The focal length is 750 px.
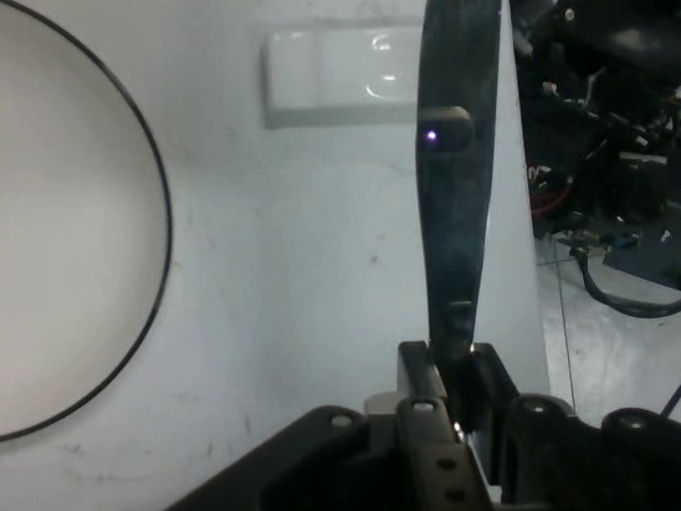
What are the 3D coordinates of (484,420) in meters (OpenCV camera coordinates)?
(0.029, 0.034, 0.156)

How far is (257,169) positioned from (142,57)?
6.7cm

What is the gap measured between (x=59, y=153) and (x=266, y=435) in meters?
0.154

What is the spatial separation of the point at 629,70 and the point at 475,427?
1.892 feet

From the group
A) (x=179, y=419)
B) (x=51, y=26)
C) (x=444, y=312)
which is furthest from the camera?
(x=179, y=419)

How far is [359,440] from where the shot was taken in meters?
0.134

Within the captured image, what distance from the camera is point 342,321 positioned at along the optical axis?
13.32 inches

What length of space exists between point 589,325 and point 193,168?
2.326 ft

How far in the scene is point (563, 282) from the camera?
91.1 centimetres

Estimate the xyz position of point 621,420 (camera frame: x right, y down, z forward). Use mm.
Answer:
(50, 29, 135)

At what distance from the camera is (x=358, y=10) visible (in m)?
0.319

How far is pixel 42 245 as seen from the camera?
322 millimetres

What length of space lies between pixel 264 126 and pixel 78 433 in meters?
0.159

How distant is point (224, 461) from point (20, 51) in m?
0.198

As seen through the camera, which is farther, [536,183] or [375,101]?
[536,183]

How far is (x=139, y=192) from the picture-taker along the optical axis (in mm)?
321

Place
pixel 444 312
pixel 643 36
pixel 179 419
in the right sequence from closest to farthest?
pixel 444 312 < pixel 179 419 < pixel 643 36

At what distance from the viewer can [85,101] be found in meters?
0.313

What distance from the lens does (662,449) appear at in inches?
5.01

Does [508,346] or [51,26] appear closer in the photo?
[51,26]

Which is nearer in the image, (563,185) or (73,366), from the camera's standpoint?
(73,366)

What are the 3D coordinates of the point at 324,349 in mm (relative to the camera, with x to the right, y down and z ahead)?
(-7, 43, 339)

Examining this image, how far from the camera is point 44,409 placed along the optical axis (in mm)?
330
